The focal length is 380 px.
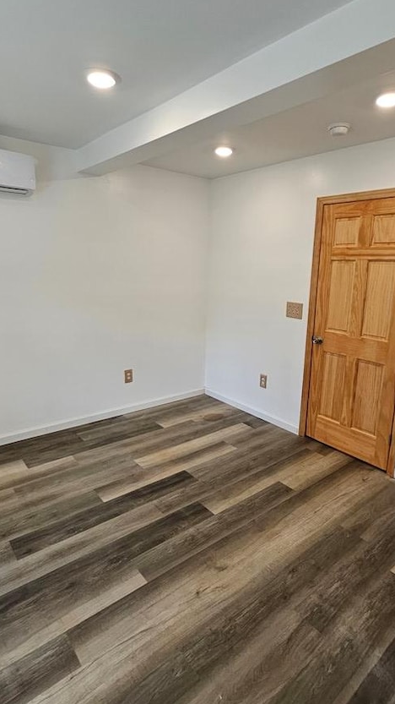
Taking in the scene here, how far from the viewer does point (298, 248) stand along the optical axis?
10.5 ft

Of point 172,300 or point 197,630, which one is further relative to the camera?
point 172,300

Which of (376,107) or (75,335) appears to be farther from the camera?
(75,335)

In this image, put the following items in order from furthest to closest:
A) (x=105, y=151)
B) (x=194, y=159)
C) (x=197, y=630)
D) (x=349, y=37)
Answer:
(x=194, y=159), (x=105, y=151), (x=197, y=630), (x=349, y=37)

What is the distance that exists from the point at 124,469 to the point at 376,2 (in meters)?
2.87

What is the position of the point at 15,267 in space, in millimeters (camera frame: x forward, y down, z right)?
(2987, -676, -1432)

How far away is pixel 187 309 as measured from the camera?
4161mm

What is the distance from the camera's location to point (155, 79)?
70.4 inches

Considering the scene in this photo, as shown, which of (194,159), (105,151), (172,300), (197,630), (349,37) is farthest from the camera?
(172,300)

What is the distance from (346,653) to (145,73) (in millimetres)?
2688

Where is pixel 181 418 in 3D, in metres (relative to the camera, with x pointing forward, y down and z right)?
(3.79, 0.65, -0.15)

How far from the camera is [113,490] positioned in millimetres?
2608

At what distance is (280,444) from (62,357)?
2.05 metres

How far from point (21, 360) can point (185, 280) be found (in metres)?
1.80

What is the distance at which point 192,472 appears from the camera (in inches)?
111

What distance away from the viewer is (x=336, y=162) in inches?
111

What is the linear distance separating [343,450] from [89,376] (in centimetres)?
234

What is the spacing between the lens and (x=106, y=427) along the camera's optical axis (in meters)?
3.57

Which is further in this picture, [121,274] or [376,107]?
[121,274]

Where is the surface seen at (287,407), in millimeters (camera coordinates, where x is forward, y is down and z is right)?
(3545, 512, 849)

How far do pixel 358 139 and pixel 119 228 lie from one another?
210 cm

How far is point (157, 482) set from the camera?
2.70m

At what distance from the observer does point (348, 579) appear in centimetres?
191
